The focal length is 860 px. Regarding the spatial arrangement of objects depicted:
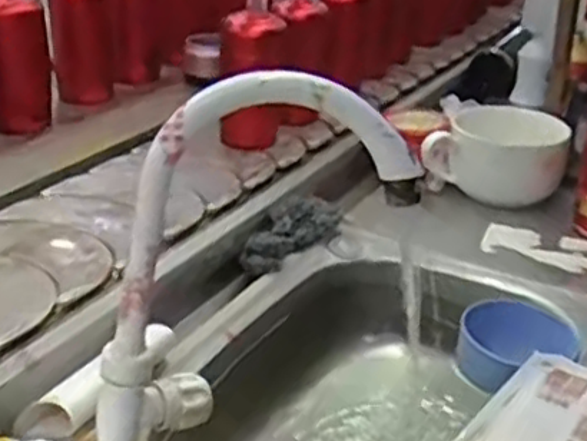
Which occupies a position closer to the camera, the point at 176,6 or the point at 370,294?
the point at 370,294

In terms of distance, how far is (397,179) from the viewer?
1.815 ft

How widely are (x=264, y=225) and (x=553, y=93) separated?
0.460m

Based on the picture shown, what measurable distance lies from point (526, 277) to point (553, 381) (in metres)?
0.208

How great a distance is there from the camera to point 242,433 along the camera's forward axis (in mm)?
781

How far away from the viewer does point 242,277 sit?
88.5 cm

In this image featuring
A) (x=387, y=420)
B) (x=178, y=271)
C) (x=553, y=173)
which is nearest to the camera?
(x=387, y=420)

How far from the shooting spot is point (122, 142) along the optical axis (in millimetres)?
1102

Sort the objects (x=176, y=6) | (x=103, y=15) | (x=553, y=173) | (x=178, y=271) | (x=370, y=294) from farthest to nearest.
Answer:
(x=176, y=6)
(x=103, y=15)
(x=553, y=173)
(x=370, y=294)
(x=178, y=271)

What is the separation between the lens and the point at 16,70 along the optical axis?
3.612 ft

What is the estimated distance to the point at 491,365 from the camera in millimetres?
777

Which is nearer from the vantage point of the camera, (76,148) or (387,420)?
(387,420)

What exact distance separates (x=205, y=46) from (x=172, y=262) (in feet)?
1.691

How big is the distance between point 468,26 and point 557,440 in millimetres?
1262

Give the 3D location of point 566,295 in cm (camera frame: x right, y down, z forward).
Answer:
(27.9, 7.7, 87.2)

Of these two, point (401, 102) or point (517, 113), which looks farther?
point (401, 102)

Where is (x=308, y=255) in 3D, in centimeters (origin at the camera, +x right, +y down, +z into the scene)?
(1.6, 3.7, 91.3)

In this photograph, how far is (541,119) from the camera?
1125 mm

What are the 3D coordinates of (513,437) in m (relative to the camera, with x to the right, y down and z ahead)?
(0.170, 0.167, 0.661)

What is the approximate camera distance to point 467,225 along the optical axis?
1.040 meters

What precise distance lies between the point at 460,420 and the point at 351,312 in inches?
7.13

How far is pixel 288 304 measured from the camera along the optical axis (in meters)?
0.869

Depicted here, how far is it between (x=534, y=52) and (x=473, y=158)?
0.463 meters
